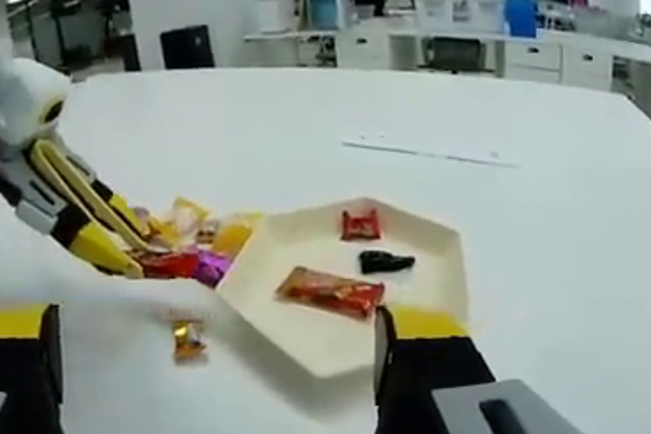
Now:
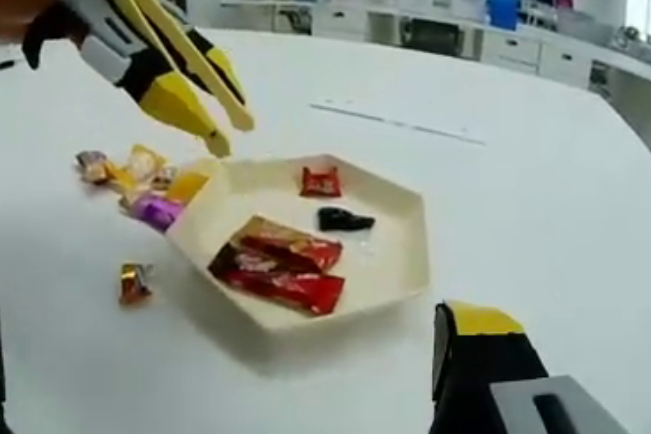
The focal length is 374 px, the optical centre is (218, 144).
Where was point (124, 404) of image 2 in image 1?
out of view
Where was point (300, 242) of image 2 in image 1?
[345, 288]
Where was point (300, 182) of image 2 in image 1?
[341, 227]
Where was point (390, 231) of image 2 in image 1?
[430, 269]
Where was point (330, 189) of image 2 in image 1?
[370, 232]
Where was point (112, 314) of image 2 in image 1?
[166, 370]
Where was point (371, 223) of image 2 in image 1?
[411, 262]
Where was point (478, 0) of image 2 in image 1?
[496, 11]
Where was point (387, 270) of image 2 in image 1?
[428, 308]
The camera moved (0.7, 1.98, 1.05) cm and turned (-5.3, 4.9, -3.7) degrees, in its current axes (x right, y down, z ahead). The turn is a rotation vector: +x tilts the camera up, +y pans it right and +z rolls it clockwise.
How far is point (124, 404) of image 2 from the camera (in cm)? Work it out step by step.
Same point in image 1: out of view, so can't triangulate
Estimated depth ~ 17.7 cm
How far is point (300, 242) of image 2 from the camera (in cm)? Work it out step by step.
Same point in image 1: (345, 288)
Lens distortion: too large to triangulate
Estimated depth ~ 27.9 cm
